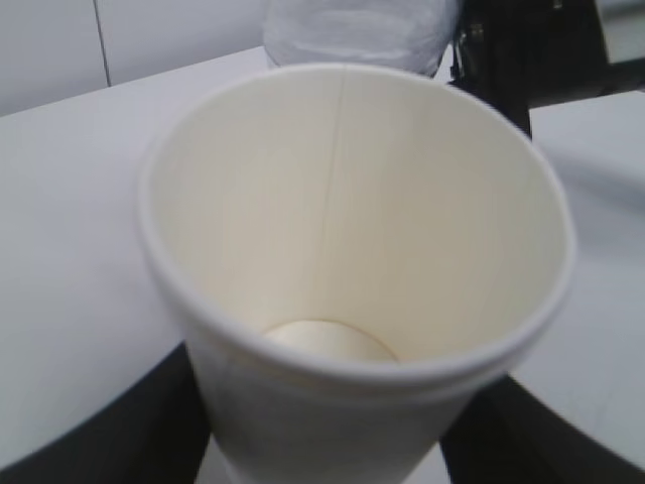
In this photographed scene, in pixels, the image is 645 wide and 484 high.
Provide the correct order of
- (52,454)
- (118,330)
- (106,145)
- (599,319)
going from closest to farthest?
(52,454)
(118,330)
(599,319)
(106,145)

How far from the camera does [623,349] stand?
0.21 m

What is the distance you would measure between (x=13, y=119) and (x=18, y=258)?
0.17 meters

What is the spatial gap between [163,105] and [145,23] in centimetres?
9.6

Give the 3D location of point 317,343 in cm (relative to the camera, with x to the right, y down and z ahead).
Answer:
(-0.1, 3.5, 14.9)

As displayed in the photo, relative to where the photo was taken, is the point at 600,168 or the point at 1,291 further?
the point at 600,168

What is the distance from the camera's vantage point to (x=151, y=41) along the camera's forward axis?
0.45m

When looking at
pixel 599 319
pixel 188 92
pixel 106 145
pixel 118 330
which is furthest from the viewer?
pixel 188 92

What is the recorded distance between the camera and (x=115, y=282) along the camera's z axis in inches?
8.65

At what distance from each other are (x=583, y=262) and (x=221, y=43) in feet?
1.34

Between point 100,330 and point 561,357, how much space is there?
185 millimetres

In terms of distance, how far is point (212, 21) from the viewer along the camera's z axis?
19.48 inches

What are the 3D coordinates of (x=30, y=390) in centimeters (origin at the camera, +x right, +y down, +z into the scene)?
(-10.0, 5.6, 17.1)

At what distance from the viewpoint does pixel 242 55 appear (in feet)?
1.73

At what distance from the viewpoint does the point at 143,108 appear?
388 millimetres

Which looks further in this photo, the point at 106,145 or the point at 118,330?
the point at 106,145

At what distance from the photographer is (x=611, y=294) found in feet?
0.79

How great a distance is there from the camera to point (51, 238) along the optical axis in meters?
0.24

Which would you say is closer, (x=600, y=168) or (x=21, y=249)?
(x=21, y=249)

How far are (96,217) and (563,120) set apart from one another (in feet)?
1.28

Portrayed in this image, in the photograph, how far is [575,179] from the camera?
34.3 centimetres

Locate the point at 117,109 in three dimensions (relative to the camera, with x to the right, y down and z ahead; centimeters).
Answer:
(-15.7, -8.9, 38.2)
